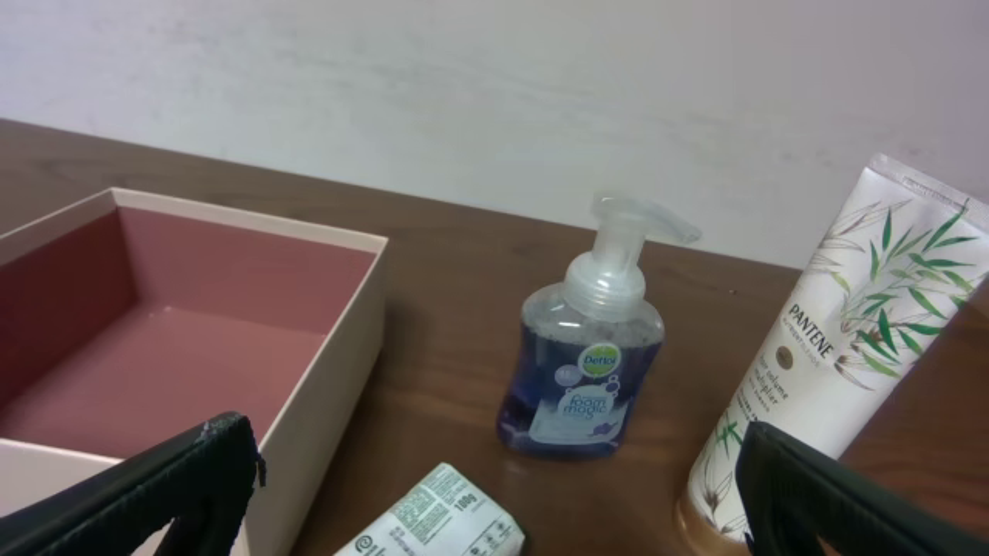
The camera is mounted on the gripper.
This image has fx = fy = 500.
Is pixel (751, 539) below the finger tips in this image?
Yes.

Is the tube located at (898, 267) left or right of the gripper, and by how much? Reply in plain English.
14.7 centimeters right to line up with the tube.

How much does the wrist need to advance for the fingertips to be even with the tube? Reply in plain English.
9.4 centimeters from the fingertips.

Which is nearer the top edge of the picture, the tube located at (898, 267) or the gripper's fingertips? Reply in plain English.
The tube located at (898, 267) is nearer the top of the picture than the gripper's fingertips.

